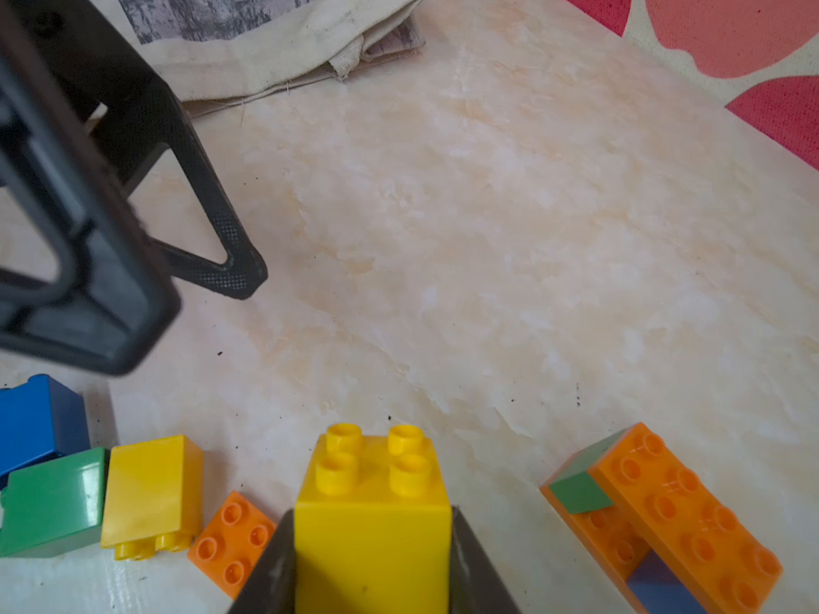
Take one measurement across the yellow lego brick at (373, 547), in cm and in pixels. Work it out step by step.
Physical span ≈ 3.0 cm
Opposite edges: (295, 547), (449, 547)
Apparent span = 449 - 295 = 154 px
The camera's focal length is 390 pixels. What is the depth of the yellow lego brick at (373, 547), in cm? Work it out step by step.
Distance from the camera = focal length × physical span / apparent span = 390 × 3.0 / 154 = 7.6 cm
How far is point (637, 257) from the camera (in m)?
0.297
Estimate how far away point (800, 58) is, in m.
0.373
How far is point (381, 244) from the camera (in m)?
0.286
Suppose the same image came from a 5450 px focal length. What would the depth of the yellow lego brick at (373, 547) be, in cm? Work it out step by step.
Distance from the camera = focal length × physical span / apparent span = 5450 × 3.0 / 154 = 106.2 cm
